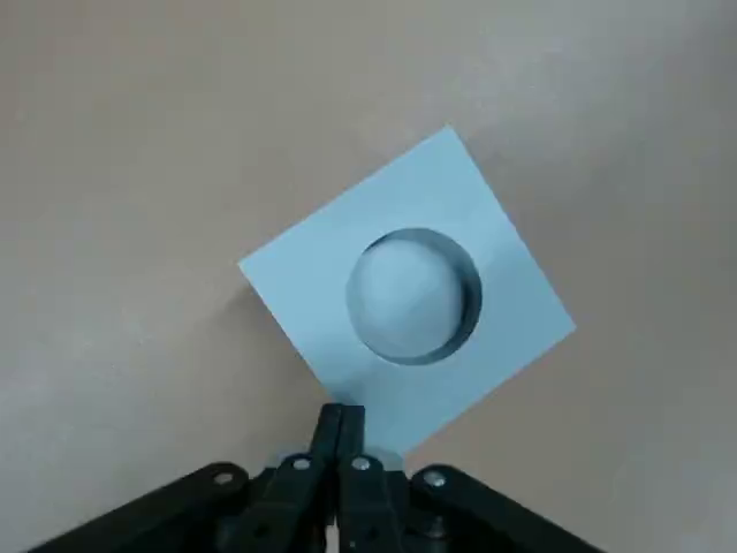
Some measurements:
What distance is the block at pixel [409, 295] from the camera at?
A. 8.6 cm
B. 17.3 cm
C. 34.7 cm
B. 17.3 cm
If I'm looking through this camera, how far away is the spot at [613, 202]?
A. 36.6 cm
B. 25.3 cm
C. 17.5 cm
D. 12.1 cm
B. 25.3 cm
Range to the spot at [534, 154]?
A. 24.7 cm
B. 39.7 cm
A. 24.7 cm
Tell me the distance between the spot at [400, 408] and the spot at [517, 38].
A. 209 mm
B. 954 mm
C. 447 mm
A. 209 mm
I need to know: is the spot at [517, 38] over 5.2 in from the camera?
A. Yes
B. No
A. Yes
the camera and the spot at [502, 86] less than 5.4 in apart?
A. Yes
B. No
B. No
